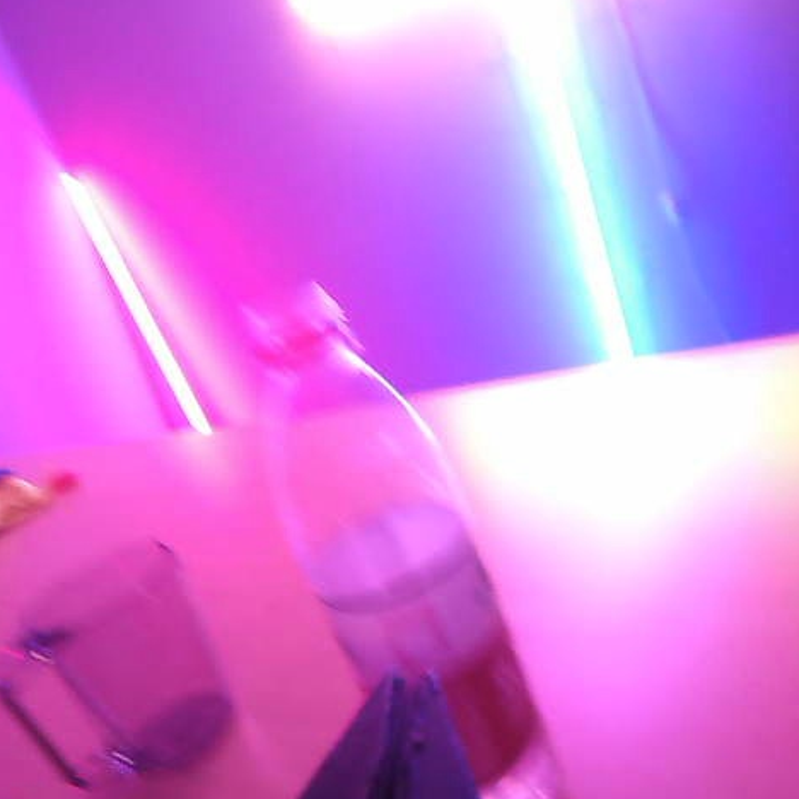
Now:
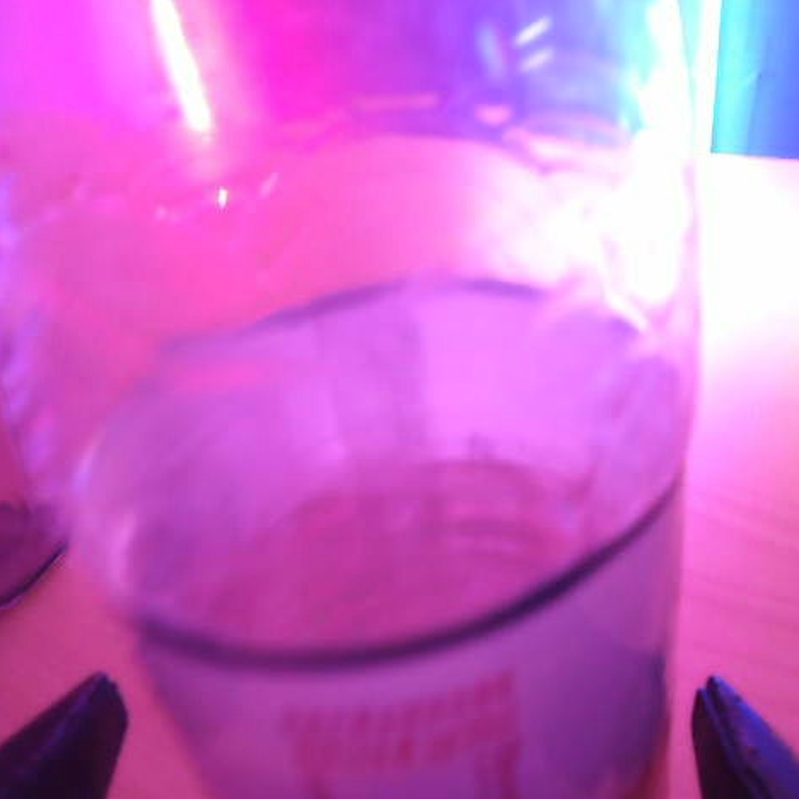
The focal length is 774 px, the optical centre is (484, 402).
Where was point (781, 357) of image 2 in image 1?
[625, 495]
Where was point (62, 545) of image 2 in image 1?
[228, 704]
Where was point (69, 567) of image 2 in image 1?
[236, 714]
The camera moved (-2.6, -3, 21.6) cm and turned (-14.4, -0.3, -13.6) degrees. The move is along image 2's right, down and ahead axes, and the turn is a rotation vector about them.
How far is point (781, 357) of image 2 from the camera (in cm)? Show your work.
In image 1: (625, 495)
Lens distortion: small
Without the rotation = (625, 495) rotated by (14.4, 0.3, 13.6) degrees = (626, 332)
Shift in x = 626 - 781 = -155 px
Pixels from centre = 626 - 484 = 142 px
Depth = (focal length · move right - pixels from centre · move ahead) / shift = (774 · (-2.6) - 142 · 21.6) / (-155) = (-2012.4 - 3067.2) / (-155) = -5079.6 / (-155) = 32.8 cm
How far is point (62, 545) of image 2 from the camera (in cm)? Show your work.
In image 1: (228, 704)
Lens distortion: small
Without the rotation = (228, 704) rotated by (14.4, 0.3, 13.6) degrees = (208, 434)
Shift in x = 208 - 62 = 146 px
Pixels from centre = 208 - 484 = -276 px
Depth = (focal length · move right - pixels from centre · move ahead) / shift = (774 · (-2.6) - (-276) · 21.6) / 146 = (-2012.4 - (-5961.6)) / 146 = 3949.2 / 146 = 27.0 cm
